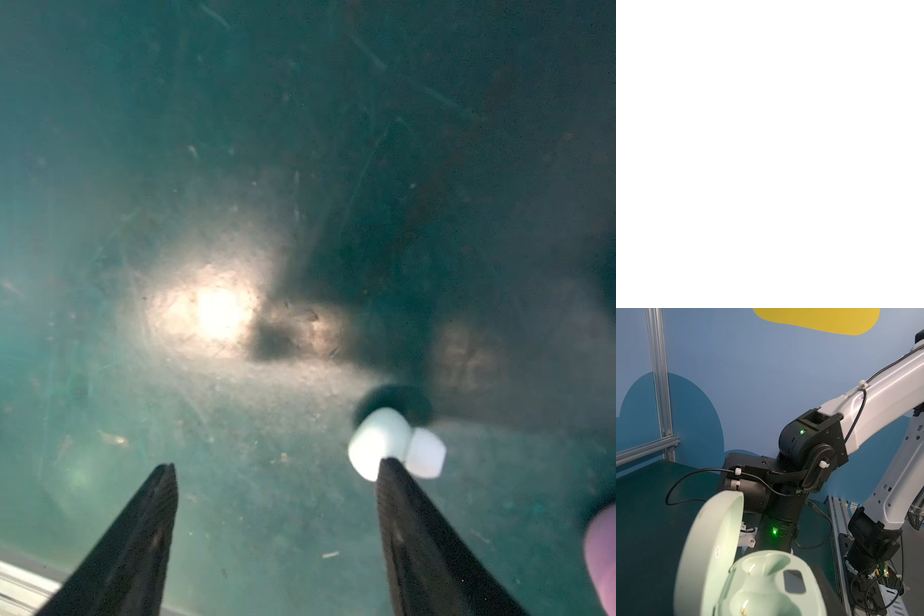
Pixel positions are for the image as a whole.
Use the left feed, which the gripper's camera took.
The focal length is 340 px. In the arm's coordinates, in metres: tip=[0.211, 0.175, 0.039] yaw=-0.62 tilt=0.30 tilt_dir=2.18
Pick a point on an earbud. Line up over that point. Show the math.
Earbud: pixel (395, 443)
Going straight down, the gripper lands at: (301, 413)
Error right in the image: about 0.029 m
Error up in the image: about 0.007 m, ignoring height (the point only appears below the landing spot because of the viewpoint)
Image right, in the arm's axes = (cos(yaw), sin(yaw)) = (cos(-0.62), sin(-0.62)) = (0.814, -0.581)
Image up, in the arm's axes = (-sin(yaw), cos(yaw)) = (0.581, 0.814)
Move = error right * image right + error up * image up = 0.029 * (0.814, -0.581) + 0.007 * (0.581, 0.814) = (0.028, -0.011) m
Goal = tip + move = (0.211, 0.175) + (0.028, -0.011) = (0.239, 0.164) m
Length of the move = sqrt(0.028^2 + (-0.011)^2) = 0.030 m
Lined up before moving (within 0.02 m)? 0.030 >= 0.02, so no
